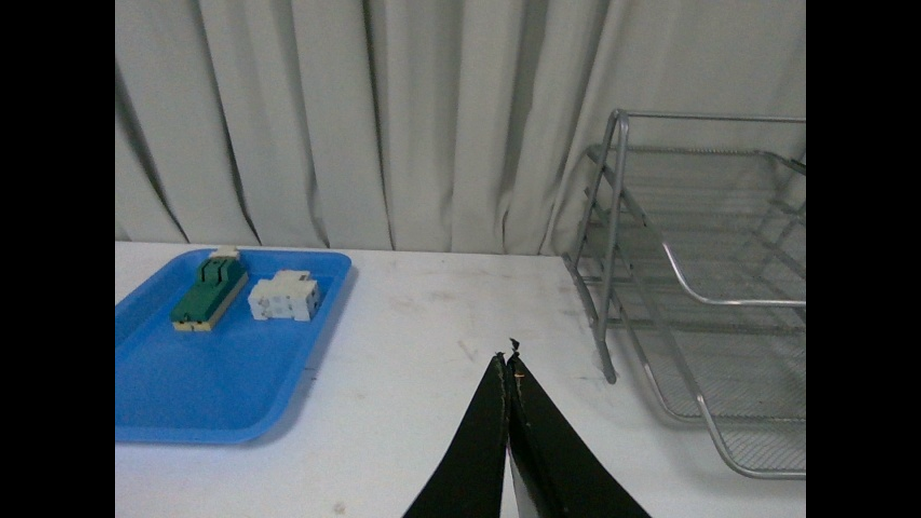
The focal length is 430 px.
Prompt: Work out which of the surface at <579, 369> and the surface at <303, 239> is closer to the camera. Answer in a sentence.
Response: The closer one is the surface at <579, 369>.

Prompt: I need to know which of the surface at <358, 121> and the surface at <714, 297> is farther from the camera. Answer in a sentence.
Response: The surface at <358, 121> is the more distant one.

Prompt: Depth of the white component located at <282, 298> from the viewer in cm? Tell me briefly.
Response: Roughly 54cm.

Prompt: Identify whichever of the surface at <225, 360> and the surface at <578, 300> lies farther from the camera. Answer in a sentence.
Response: The surface at <578, 300> is further away.

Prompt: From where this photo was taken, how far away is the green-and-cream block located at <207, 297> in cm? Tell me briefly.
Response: Approximately 55cm.

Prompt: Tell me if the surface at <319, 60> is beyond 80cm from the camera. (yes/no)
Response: No

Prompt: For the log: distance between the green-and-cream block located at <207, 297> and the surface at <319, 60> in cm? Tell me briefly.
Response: Looks like 33cm.

